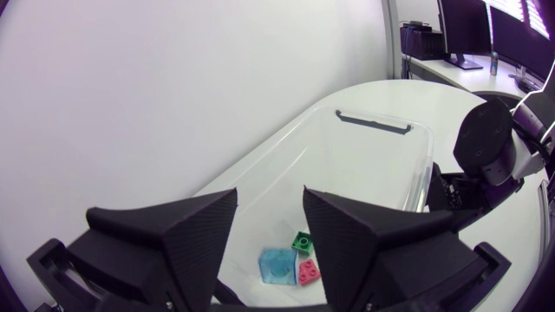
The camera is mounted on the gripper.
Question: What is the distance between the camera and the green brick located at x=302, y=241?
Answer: about 0.283 m

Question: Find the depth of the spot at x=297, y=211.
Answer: about 0.309 m

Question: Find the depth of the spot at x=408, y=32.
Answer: about 0.877 m

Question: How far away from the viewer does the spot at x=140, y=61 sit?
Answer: about 0.311 m

